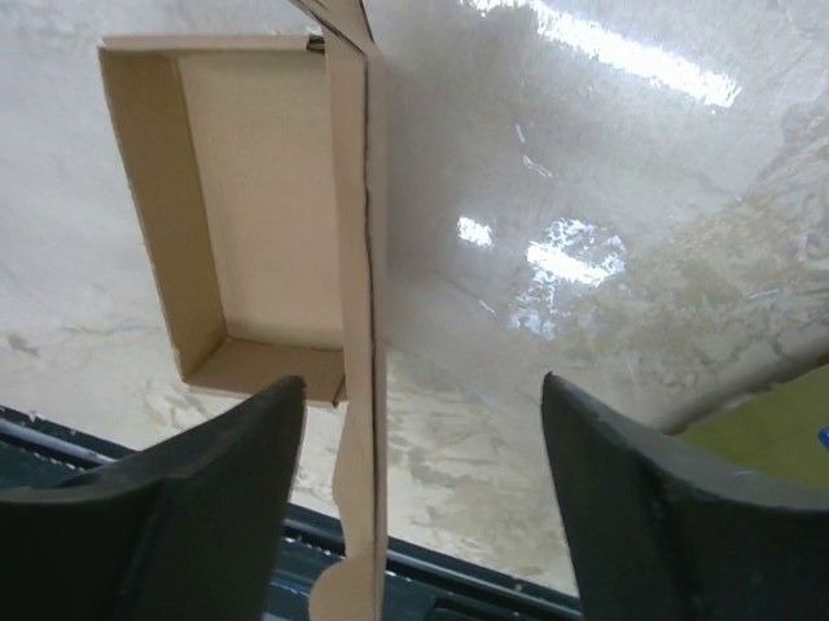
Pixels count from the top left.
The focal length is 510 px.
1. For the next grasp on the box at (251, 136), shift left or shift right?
left
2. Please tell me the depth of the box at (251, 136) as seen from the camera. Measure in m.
0.270
